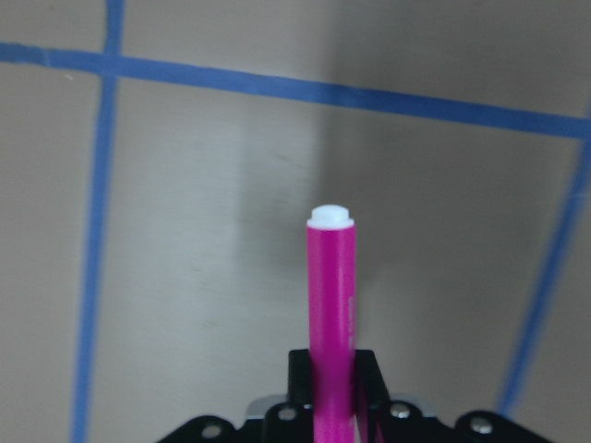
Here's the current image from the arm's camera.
The picture puts point [137, 85] at a depth of 0.22 m.
Point [90, 182] lies at roughly 0.23 m from the camera.
Looking through the camera, point [203, 232] is about 0.23 m away.
